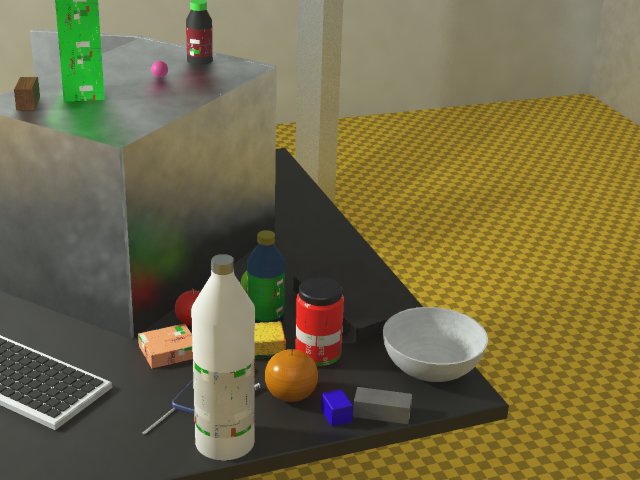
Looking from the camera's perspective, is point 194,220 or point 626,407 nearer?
point 194,220

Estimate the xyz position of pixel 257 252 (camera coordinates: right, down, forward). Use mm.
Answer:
(-107, 21, 1853)

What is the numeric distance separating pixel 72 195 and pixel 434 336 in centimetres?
65.2

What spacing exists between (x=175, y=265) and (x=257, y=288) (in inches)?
6.32

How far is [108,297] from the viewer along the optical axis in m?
1.844

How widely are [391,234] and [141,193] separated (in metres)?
2.318

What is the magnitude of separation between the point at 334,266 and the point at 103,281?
44.5cm

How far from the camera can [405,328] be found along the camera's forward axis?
1.846 metres

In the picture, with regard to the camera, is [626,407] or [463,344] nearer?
[463,344]

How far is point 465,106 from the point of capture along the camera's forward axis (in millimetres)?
5210

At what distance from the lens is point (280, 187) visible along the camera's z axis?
7.908ft

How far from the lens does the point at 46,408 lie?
1653mm

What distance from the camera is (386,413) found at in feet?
5.484

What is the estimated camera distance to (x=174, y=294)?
1.939m

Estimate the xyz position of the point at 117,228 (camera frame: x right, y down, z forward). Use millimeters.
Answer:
(-329, -19, 1765)

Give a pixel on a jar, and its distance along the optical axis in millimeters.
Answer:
(320, 320), 1753 millimeters

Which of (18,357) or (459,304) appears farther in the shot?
(459,304)

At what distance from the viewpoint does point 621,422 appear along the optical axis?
3056 mm
